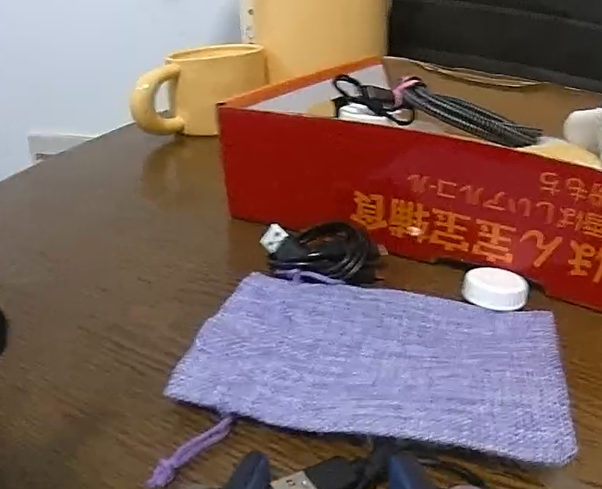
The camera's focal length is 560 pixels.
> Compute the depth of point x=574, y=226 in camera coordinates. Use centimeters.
23.0 centimeters
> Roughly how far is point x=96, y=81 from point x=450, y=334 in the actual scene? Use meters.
1.057 meters
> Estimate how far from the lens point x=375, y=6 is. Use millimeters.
525 millimeters
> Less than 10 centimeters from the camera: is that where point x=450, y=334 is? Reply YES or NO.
NO
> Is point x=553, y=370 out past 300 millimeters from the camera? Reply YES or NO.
NO
